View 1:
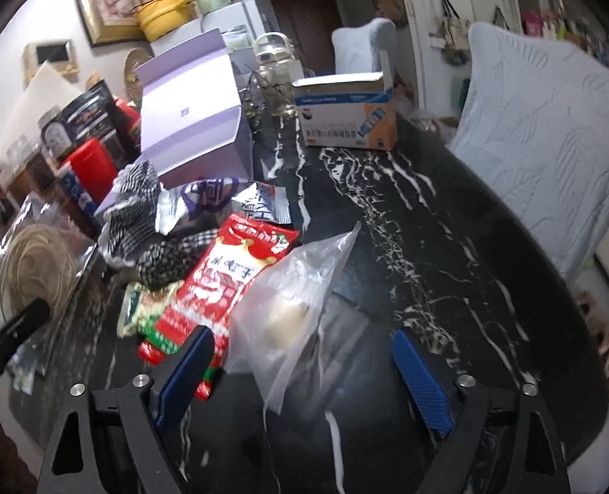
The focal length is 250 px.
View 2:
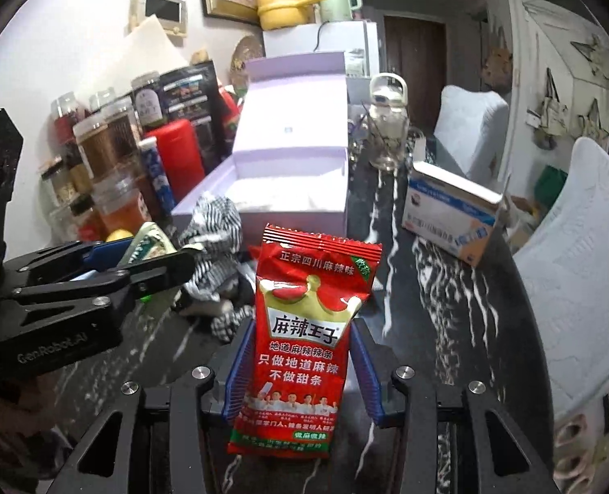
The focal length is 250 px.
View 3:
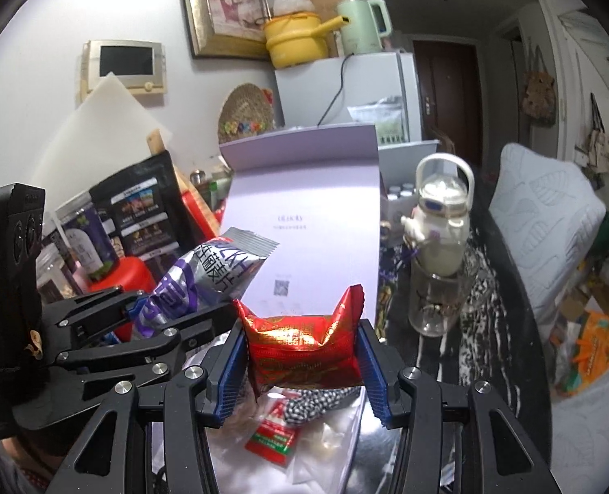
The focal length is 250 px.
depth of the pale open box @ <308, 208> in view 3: 12 inches
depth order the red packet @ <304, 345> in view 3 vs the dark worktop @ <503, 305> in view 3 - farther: the dark worktop
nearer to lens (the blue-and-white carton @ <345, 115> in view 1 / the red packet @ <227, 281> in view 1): the red packet
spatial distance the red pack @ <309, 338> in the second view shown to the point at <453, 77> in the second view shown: 159 inches
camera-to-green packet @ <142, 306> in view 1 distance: 7 inches
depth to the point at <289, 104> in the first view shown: 18 inches
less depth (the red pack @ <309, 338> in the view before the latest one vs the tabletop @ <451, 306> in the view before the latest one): the red pack
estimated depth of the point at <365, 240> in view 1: 7 inches
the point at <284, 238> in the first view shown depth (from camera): 7 inches
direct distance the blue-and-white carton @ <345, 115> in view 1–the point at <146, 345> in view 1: 12 inches
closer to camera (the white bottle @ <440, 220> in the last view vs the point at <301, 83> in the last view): the white bottle @ <440, 220> in the last view
